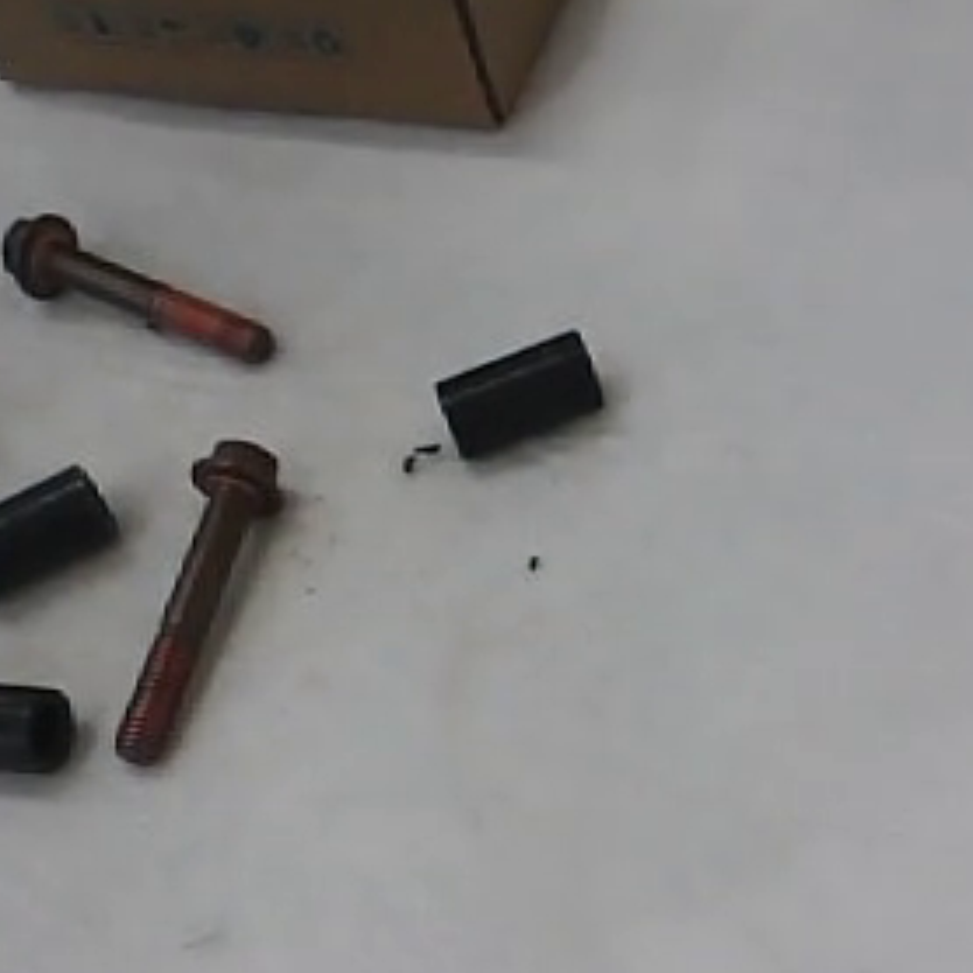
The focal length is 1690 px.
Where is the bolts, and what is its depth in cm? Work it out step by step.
Location: (194, 600)
Edges: (158, 760), (249, 444)
Size in pixels = √((249 − 158)² + (760 − 444)²) = 329 px
Real size ≈ 7.2 cm
Depth = focal length × real size / size in pixels = 1690 × 7.2 / 329 = 37.0 cm
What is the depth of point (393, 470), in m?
0.38
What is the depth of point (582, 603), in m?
0.36
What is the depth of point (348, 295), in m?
0.41
